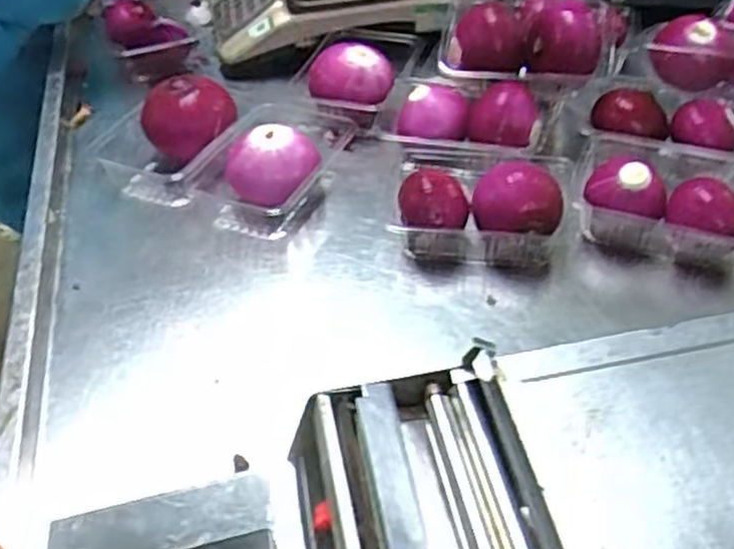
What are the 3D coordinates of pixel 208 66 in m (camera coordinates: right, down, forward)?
(-0.210, -0.275, 1.020)

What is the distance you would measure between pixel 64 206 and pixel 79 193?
2.8 cm

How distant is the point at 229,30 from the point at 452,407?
72.9 cm

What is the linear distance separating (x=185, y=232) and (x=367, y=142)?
23.6cm

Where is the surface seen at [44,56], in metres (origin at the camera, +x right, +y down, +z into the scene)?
(-0.418, -0.283, 1.000)

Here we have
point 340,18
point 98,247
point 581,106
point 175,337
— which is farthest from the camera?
point 340,18

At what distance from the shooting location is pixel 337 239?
2.565 feet

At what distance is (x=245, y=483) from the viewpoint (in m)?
0.46

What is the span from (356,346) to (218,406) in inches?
5.13

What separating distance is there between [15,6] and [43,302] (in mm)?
463

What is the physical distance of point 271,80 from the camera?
1000 millimetres

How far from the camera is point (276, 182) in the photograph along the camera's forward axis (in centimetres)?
80.5

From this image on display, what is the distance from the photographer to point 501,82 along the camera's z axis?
0.83 metres

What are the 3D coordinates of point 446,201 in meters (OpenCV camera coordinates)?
(0.075, -0.068, 0.724)

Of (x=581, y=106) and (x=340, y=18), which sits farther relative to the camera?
(x=340, y=18)

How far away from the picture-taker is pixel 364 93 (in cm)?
89.8

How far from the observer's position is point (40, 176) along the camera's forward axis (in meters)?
0.78

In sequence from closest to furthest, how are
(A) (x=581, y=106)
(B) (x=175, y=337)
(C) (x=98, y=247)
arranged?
(B) (x=175, y=337)
(C) (x=98, y=247)
(A) (x=581, y=106)

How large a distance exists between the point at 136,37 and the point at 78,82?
0.364 ft

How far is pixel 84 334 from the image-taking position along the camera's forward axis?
0.69 m

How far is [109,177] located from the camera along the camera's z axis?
837 mm

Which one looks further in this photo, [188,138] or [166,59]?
[166,59]
